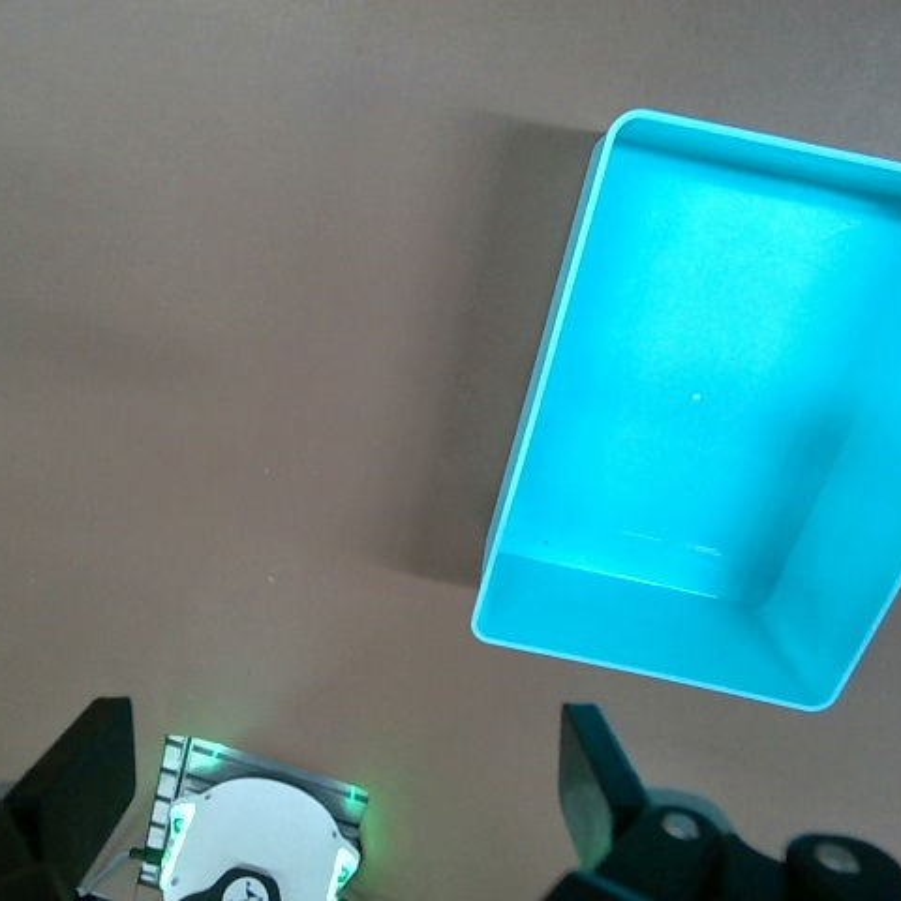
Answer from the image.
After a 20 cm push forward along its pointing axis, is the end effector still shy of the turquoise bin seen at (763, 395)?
Yes.

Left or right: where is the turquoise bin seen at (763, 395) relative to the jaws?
Right.

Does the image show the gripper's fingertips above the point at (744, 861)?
Yes.

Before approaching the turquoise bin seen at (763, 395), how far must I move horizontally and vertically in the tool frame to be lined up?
Right: 25.9 cm / up: 6.1 cm.

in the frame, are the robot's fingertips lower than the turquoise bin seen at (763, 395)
Yes.

